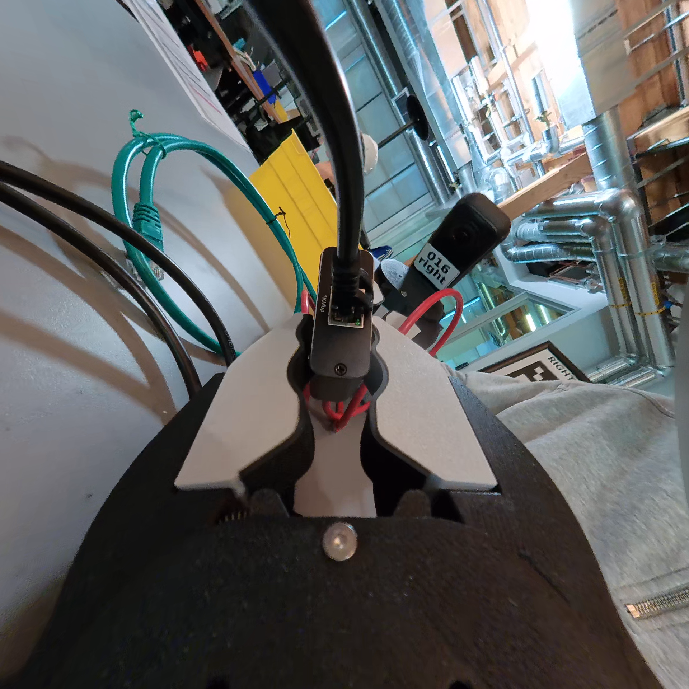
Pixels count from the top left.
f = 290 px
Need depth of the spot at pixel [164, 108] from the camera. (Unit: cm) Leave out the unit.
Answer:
30.4
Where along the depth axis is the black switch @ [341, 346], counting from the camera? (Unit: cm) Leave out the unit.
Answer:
10.1
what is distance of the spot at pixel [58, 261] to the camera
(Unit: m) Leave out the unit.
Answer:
0.115
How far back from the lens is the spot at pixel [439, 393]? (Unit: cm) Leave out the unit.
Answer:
8.6
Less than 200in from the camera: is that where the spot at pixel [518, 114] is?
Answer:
yep
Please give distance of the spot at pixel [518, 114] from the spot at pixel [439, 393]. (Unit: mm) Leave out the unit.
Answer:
4840
